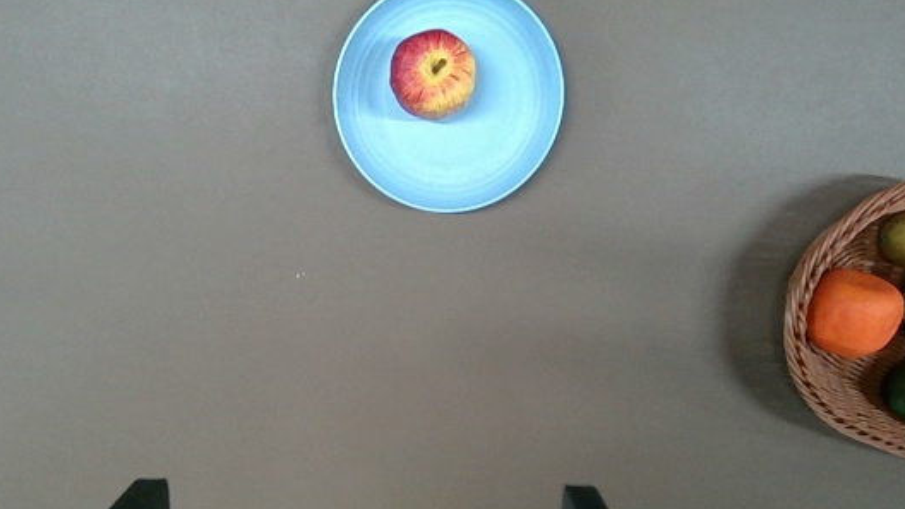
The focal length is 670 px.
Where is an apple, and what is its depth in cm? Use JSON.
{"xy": [431, 60], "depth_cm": 52.6}
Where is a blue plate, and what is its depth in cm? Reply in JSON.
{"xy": [465, 161], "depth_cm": 59.9}
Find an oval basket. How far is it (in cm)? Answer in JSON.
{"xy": [839, 386], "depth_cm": 61.5}
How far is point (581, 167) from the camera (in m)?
0.606
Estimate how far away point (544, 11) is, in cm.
57.9
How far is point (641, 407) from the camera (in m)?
0.651
